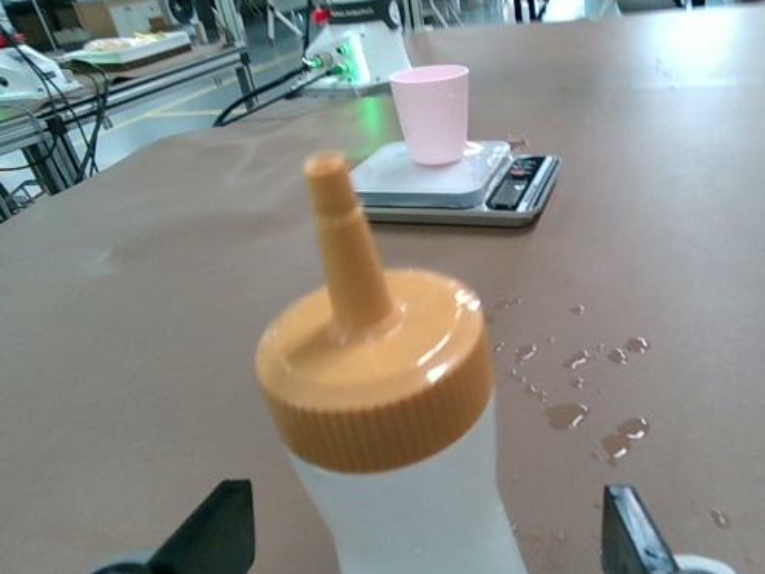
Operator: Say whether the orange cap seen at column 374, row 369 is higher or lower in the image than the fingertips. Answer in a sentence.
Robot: In the image, the orange cap seen at column 374, row 369 appears higher than the fingertips.
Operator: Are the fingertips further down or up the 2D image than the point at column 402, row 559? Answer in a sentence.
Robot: The fingertips are further up in the 2D image.
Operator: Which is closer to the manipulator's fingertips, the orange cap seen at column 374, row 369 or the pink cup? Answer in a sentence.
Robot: It's the orange cap.
